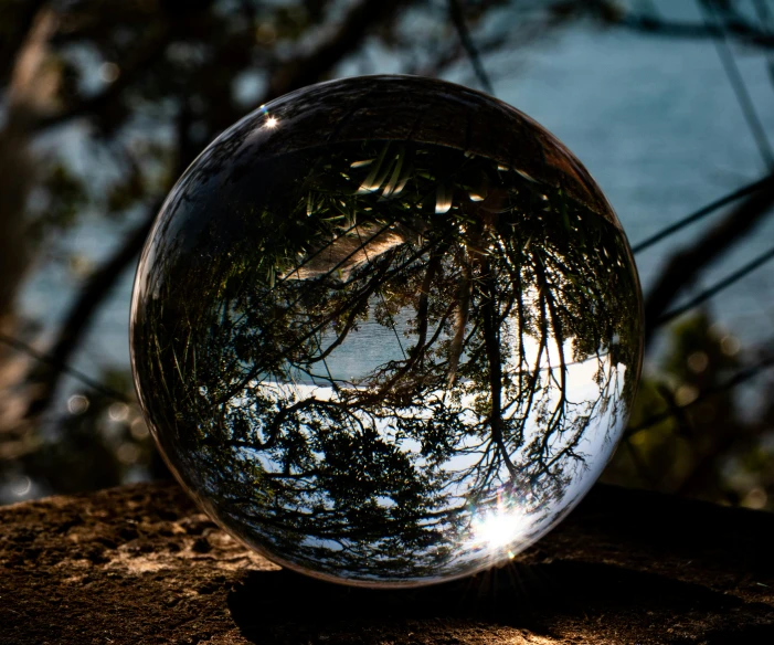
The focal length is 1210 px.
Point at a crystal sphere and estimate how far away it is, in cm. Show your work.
Position in the image: (388, 332)
Edge pixels: (171, 196), (604, 465)
Span in pixels = sqrt((604 - 171)^2 + (465 - 196)^2) = 510 px
True span ≈ 8.0 cm
Depth = focal length * true span / span in pixels = 1210 * 8.0 / 510 = 19.0 cm
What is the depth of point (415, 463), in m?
0.19
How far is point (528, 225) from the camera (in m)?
0.19
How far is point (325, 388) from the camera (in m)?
0.18
